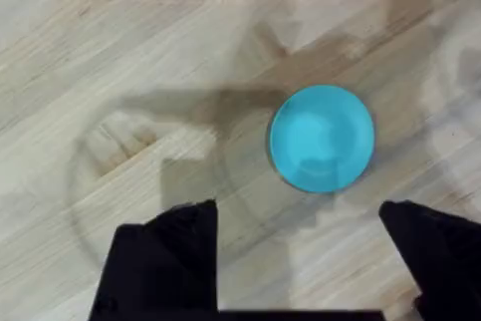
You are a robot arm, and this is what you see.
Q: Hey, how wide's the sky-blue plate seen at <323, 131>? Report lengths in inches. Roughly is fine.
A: 5 in
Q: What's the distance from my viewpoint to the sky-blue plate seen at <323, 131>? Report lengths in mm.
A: 393 mm
